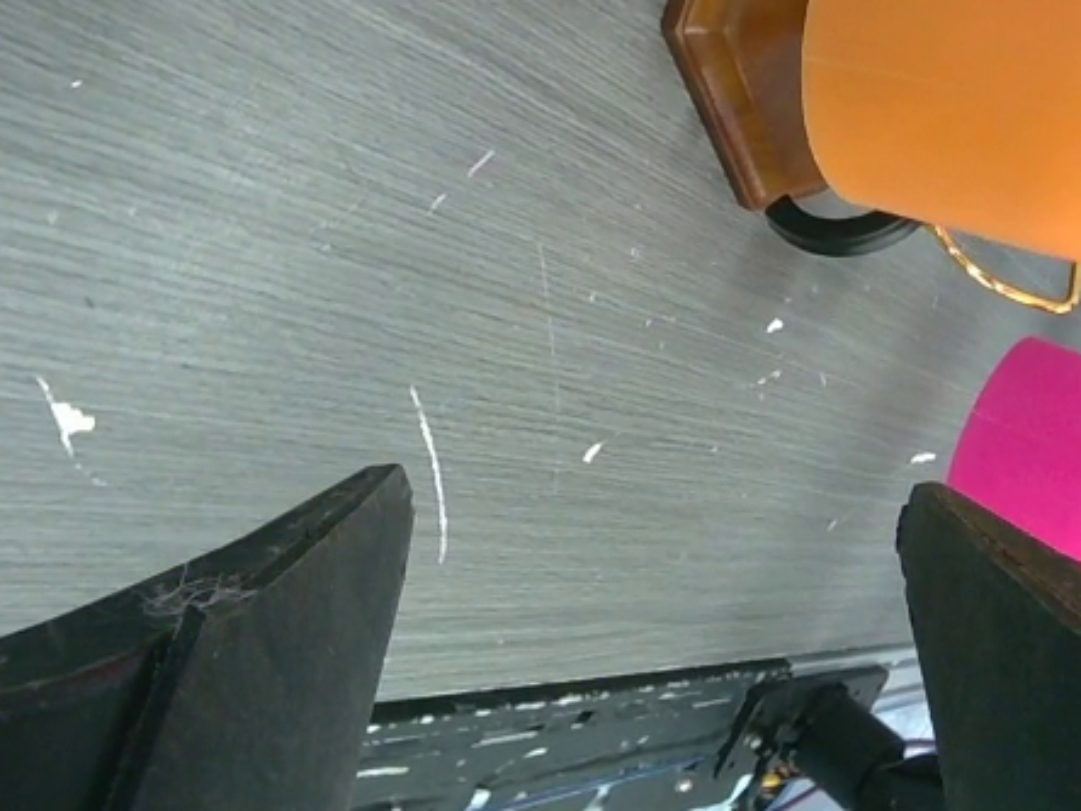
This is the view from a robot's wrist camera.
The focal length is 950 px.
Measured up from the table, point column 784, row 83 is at two centimetres.
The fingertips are fifteen centimetres off the table.
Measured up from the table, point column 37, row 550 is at zero centimetres.
